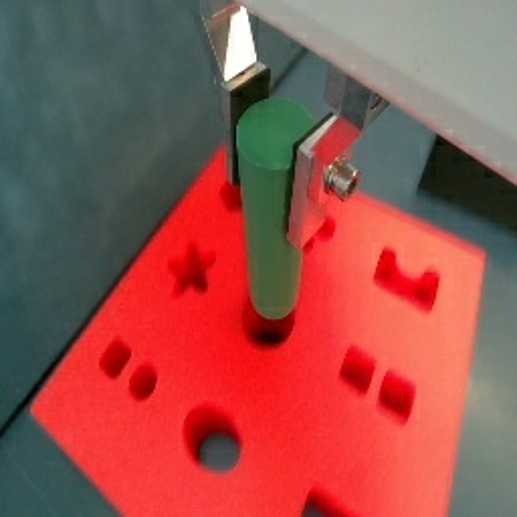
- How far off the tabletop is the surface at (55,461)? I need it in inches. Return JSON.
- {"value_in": 0.0}
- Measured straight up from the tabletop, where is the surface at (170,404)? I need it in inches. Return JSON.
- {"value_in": 1.9}
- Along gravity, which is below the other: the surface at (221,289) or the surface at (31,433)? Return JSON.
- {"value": "surface at (31,433)"}
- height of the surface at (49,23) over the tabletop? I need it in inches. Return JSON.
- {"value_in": 4.9}
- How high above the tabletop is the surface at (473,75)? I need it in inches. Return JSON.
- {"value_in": 8.3}
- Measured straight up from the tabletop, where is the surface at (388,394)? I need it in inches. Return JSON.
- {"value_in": 1.3}
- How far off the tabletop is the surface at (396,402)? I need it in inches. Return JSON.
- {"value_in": 1.3}
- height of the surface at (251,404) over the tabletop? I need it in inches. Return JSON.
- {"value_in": 1.9}
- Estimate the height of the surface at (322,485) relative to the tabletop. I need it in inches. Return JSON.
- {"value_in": 1.9}
